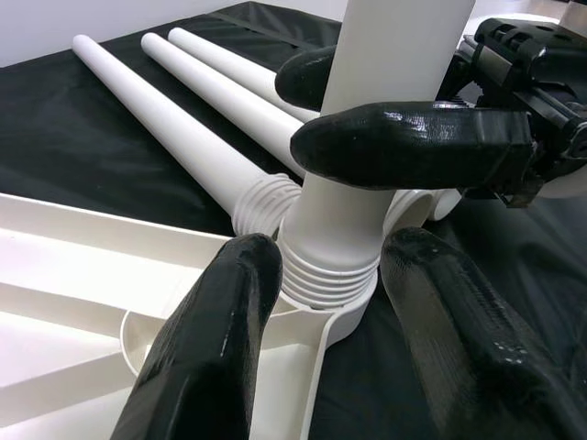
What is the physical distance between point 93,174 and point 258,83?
0.19 m

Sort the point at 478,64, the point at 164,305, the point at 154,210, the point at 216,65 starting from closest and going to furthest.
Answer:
the point at 478,64 → the point at 164,305 → the point at 154,210 → the point at 216,65

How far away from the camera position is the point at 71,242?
25.3cm

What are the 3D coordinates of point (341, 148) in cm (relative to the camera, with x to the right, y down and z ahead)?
(1.3, -2.1, 10.9)

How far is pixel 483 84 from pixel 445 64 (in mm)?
35

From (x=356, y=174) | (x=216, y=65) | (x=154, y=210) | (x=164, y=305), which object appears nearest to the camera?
(x=356, y=174)

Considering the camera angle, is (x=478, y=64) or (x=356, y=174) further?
(x=478, y=64)

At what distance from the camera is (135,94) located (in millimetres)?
375

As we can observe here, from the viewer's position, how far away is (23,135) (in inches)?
14.54

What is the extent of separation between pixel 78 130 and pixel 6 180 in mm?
89

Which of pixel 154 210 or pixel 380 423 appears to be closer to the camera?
pixel 380 423

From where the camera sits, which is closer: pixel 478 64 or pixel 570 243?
pixel 478 64

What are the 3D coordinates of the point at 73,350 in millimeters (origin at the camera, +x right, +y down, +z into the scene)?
(-118, 69, 197)

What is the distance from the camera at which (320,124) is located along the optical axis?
0.372ft

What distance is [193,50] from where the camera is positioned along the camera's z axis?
19.68 inches

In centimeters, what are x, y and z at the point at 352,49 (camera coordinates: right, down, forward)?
(1.8, -5.7, 12.4)

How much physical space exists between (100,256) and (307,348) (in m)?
0.15

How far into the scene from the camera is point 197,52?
492 mm

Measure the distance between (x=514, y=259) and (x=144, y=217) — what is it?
285mm

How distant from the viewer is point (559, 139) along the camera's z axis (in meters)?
0.13

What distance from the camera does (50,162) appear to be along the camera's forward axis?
337 millimetres

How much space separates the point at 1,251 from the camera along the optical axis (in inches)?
9.60

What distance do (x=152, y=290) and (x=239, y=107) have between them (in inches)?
8.18
